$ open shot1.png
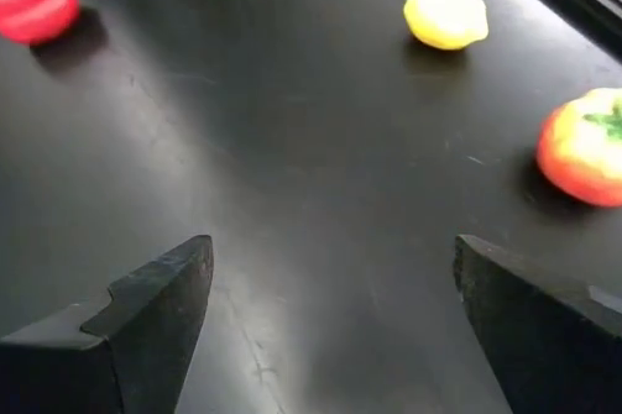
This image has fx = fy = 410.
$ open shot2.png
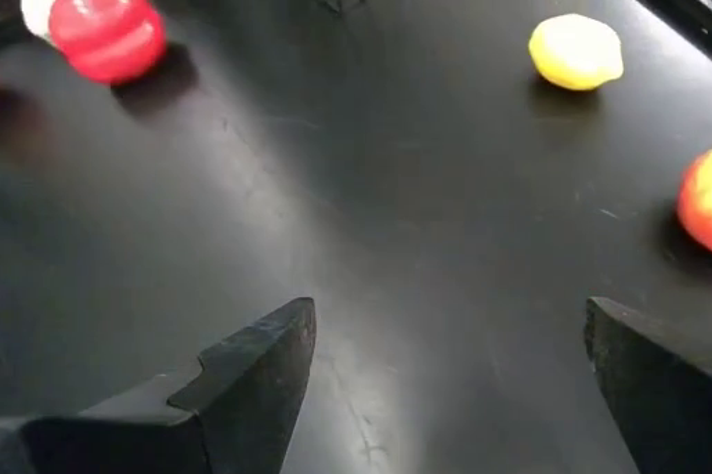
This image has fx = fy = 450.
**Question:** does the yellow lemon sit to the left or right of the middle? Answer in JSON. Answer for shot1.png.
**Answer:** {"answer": "right"}

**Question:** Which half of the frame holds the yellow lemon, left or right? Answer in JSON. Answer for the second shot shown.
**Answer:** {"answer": "right"}

